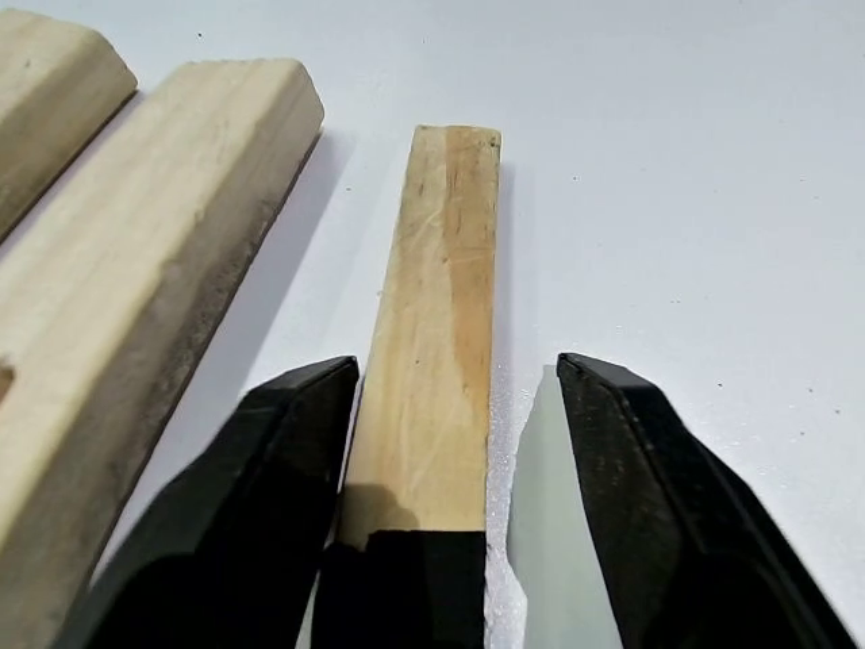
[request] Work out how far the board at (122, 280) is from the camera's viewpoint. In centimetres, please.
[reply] Depth: 8.3 cm.
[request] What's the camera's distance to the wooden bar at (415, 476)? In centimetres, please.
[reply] Somewhere near 7.7 cm.
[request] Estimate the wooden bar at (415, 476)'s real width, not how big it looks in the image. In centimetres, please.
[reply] Best guess: 2.6 cm.
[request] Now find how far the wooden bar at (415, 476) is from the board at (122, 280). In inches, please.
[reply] That's roughly 2.8 in.
